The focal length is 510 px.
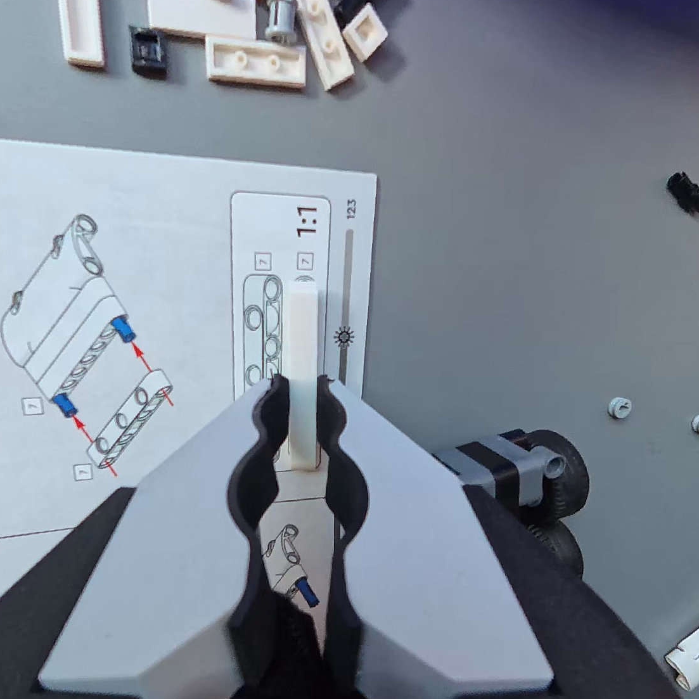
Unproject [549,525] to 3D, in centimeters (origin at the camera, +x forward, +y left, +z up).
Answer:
(17.4, -6.8, -6.2)

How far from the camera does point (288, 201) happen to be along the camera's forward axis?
14.5cm

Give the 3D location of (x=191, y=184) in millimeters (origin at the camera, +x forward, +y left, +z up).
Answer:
(136, 41, 40)

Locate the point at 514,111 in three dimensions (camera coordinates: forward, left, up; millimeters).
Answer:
(167, -46, 65)

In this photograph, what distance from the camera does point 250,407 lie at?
0.118 metres

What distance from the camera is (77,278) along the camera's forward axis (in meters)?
0.127

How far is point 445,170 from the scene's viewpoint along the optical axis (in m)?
0.162

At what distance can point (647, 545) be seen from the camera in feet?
0.741

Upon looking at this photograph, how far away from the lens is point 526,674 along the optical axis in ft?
0.198

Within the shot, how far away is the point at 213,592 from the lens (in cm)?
6.8

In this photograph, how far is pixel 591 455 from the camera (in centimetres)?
20.3

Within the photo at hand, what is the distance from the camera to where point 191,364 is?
0.140m
